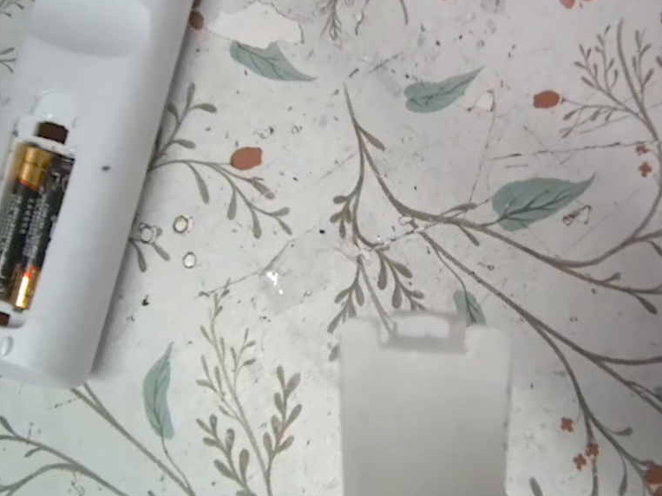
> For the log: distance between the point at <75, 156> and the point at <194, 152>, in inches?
1.4 inches.
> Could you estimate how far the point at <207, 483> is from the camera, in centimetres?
19.8 centimetres.
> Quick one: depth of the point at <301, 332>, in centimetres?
19.3 centimetres.
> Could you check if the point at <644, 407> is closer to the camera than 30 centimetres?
Yes.
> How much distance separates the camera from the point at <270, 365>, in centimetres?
19.5 centimetres.
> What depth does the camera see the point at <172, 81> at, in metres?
0.213 metres.
